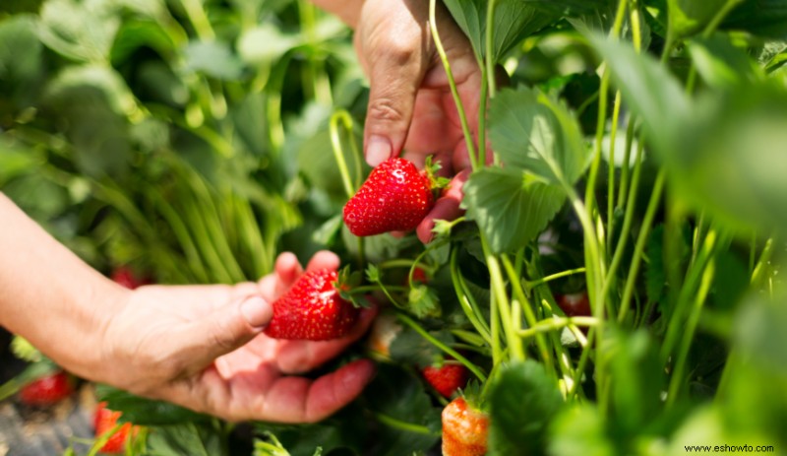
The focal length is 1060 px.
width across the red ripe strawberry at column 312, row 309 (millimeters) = 31
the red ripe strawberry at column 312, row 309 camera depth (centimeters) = 49
